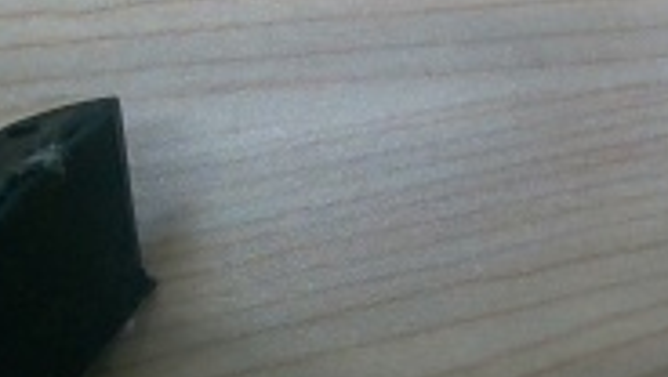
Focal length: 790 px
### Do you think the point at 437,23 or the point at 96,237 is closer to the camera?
point at 96,237

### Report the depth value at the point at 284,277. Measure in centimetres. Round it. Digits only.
10

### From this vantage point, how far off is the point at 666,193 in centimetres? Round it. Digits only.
9

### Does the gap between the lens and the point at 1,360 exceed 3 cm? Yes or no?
Yes

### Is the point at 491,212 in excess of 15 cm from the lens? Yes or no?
No

